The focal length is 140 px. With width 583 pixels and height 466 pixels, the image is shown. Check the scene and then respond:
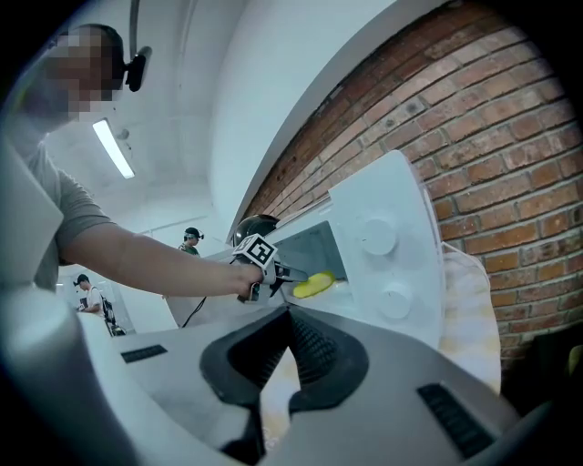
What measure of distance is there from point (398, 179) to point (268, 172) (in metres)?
0.838

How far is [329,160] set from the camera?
1.684 feet

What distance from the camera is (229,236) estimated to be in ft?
7.292

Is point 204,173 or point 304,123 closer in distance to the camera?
point 304,123

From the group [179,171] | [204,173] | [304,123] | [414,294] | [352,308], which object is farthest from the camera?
[204,173]

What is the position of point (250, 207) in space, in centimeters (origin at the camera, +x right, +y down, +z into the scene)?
(-42.8, -29.0, 134.4)

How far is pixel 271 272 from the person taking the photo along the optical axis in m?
0.316

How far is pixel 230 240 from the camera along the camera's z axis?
2599 mm

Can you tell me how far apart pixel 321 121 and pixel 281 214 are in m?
0.583

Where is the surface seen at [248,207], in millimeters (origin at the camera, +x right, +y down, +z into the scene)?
(-465, -293, 1397)

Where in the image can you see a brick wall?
(474, 118)

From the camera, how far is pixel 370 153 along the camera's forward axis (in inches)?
14.87

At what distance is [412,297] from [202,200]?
339.3cm

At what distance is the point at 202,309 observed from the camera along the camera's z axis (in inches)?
13.52

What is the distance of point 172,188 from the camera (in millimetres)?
2372

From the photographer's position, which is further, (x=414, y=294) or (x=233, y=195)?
(x=233, y=195)

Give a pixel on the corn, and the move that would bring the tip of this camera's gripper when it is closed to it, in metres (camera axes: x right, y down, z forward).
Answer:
(312, 286), offset (0.067, 0.095, 0.282)

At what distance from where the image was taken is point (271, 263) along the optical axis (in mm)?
323

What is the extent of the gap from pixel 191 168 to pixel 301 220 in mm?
3290
